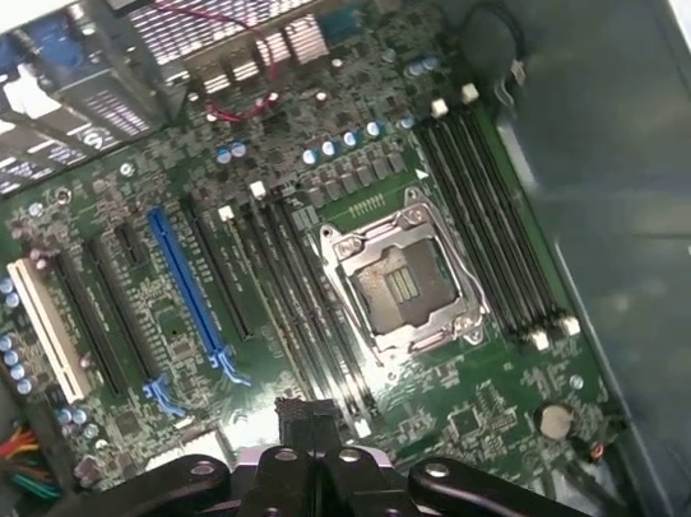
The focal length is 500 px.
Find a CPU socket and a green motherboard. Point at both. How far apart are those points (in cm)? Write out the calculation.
CPU socket: pixel (400, 275), depth ≈ 30.0 cm
Green motherboard: pixel (347, 233), depth ≈ 29.8 cm
Difference across the image ≈ 4.1 cm
Depth difference = 30.0 − 29.8 = 0.2 cm
Total distance = √(difference across the image² + depth difference²) = √(4.1² + 0.2²) = 4.1 cm
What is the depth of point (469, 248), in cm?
30.2
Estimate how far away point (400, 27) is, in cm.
30.4
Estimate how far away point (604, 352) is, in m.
0.296
